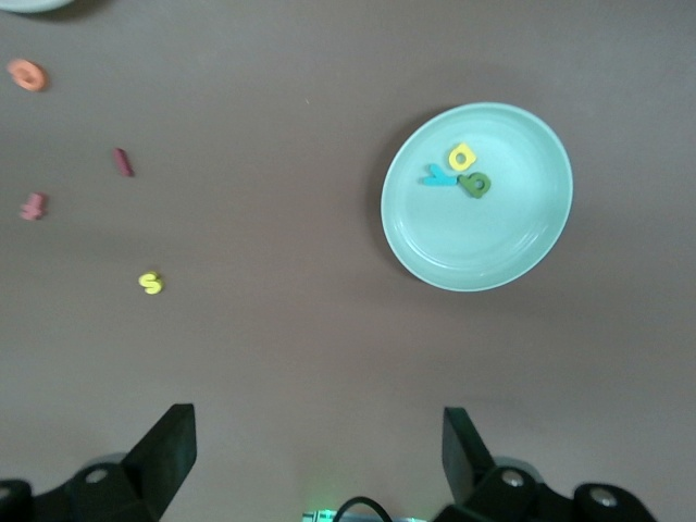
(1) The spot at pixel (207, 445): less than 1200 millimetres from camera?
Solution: yes
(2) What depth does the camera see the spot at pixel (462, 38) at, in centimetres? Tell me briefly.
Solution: The spot at pixel (462, 38) has a depth from the camera of 40.1 centimetres.
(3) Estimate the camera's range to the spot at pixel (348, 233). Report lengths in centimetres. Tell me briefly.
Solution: The spot at pixel (348, 233) is at a depth of 47.1 centimetres.
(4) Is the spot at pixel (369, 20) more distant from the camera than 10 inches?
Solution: yes
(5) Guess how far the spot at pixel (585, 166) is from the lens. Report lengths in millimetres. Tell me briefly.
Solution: From where the picture was taken, the spot at pixel (585, 166) is about 448 millimetres away.
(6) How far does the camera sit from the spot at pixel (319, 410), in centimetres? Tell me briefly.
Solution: Looking through the camera, the spot at pixel (319, 410) is about 56.3 centimetres away.
